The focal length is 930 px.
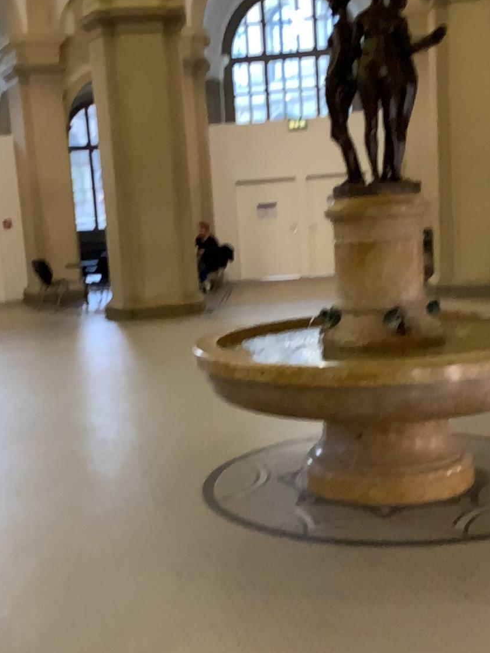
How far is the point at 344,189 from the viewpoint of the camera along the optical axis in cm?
469

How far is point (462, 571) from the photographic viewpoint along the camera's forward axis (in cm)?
372

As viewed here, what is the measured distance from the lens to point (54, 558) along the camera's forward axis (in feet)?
13.4

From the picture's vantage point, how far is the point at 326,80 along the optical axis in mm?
4798

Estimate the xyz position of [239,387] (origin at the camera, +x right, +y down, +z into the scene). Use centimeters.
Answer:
(-3, 28, 430)

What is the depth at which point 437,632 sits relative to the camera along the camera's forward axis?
3.19 m

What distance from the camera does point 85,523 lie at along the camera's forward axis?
4.53 meters

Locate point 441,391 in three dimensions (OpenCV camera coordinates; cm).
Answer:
(82, 28, 395)

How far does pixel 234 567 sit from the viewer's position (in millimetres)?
3878

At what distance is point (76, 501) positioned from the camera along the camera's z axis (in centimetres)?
488

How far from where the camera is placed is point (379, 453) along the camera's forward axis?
463 centimetres
